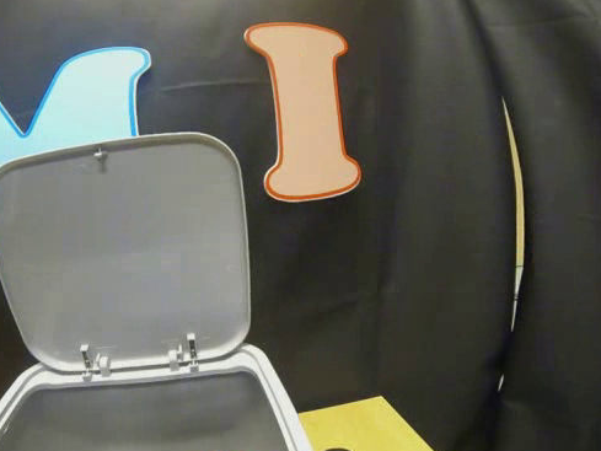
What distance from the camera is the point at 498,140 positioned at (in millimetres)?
568

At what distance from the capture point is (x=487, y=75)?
0.56 meters

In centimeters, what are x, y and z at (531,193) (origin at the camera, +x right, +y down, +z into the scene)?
(35.3, -7.1, 52.3)

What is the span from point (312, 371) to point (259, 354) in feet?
1.11

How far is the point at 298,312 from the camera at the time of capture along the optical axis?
1.834ft

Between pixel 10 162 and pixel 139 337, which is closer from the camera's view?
pixel 10 162

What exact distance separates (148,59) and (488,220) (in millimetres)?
554

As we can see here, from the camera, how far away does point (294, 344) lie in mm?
562

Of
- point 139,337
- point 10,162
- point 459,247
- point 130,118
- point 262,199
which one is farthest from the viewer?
point 459,247

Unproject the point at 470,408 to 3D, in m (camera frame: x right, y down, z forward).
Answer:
(0.330, 0.352, 0.600)

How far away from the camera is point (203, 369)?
280mm

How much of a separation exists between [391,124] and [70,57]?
1.539ft

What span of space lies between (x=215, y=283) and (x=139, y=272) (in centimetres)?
5.6

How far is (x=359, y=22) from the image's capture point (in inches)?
22.13

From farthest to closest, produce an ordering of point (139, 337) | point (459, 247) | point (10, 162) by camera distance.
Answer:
point (459, 247) → point (139, 337) → point (10, 162)

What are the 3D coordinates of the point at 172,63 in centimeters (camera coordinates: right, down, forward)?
(-15.3, -25.1, 46.2)

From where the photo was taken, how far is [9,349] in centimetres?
40.6

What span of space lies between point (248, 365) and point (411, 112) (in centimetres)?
50.2

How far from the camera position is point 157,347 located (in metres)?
0.28

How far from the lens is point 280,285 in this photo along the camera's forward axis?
1.787 ft

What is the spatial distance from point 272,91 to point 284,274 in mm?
289

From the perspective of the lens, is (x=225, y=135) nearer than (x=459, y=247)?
Yes
